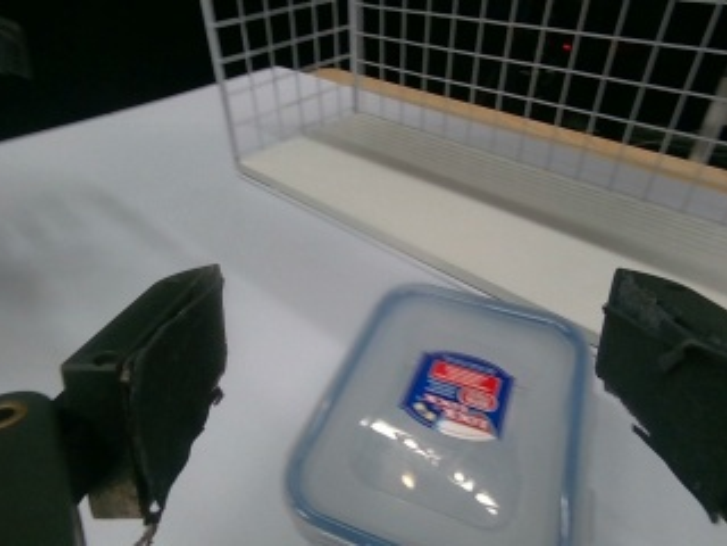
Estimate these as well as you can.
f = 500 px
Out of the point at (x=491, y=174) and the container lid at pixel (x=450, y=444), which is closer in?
the container lid at pixel (x=450, y=444)
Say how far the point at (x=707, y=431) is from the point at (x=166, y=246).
347 mm
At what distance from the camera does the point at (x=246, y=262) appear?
339 mm
